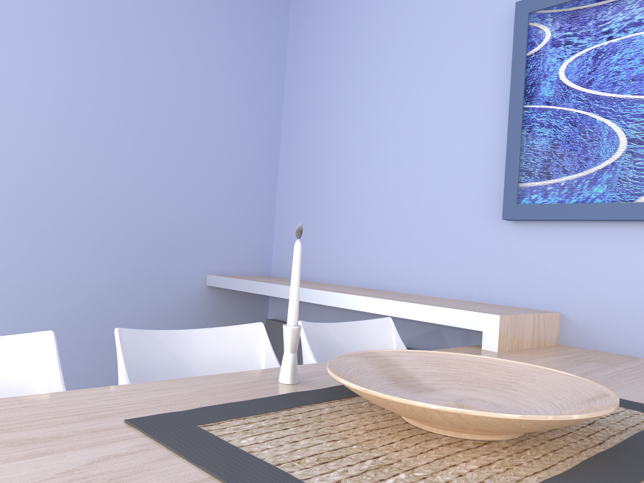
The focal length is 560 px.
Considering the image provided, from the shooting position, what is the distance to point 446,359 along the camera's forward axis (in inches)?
48.1

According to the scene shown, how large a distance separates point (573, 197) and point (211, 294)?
1.99 m

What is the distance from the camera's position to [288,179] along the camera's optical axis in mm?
3422

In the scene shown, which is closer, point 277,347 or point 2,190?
point 2,190

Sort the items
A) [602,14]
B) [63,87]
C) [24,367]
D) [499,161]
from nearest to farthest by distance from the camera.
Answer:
[24,367]
[602,14]
[499,161]
[63,87]

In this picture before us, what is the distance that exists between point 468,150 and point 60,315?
2.05 metres

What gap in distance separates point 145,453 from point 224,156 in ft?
8.61

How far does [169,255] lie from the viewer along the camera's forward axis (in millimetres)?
3012

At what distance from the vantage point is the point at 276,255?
3464 mm

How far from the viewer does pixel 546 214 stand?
2.15m

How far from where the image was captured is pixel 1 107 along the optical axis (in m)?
2.45

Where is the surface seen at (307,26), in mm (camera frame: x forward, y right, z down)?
(3388, -86, -1309)

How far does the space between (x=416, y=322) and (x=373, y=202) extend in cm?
67

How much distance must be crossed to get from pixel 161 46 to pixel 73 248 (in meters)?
1.15

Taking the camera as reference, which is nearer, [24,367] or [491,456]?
[491,456]

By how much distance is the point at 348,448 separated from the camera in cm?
82

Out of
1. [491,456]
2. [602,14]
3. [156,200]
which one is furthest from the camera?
[156,200]

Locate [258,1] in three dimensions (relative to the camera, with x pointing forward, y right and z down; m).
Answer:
(3.36, -0.38, -1.45)

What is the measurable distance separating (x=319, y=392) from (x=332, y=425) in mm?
212

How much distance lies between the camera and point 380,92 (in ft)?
9.57

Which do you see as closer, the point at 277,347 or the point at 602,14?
the point at 602,14

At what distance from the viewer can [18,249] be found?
98.7 inches

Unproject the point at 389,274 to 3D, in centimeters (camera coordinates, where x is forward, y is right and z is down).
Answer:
(279, 34, 17)
